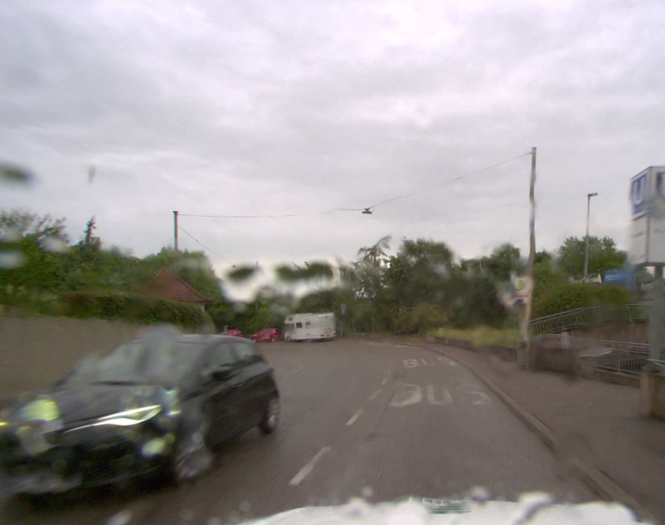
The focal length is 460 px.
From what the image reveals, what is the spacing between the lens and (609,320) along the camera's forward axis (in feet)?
61.1

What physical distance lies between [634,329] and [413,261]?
97.5 feet

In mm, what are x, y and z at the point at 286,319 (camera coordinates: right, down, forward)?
(-4712, 6174, 51159)

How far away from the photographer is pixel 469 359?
19713 mm

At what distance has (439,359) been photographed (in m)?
22.2

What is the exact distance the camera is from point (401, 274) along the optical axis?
1820 inches

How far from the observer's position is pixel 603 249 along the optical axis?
59.1m

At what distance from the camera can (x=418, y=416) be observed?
7.83 metres

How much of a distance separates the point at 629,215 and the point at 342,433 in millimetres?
5887

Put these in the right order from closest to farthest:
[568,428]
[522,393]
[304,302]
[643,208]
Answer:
[568,428], [643,208], [522,393], [304,302]

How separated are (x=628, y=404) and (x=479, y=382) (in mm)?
5386

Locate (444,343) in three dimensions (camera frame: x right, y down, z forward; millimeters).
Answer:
(8321, 5847, 32570)

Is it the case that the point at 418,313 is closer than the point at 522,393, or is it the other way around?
the point at 522,393

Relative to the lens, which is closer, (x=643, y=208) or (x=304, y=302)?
(x=643, y=208)

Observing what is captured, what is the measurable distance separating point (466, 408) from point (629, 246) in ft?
13.8

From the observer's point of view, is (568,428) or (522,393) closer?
(568,428)

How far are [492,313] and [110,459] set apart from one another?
53534 mm

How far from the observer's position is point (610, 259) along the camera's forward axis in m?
56.8

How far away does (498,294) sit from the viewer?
44991 millimetres

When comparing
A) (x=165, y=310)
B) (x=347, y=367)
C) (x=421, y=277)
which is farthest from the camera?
(x=421, y=277)

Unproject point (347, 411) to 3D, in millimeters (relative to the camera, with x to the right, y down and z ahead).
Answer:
(301, 2875, 8783)

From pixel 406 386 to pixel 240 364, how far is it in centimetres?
746

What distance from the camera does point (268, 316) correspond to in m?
57.8
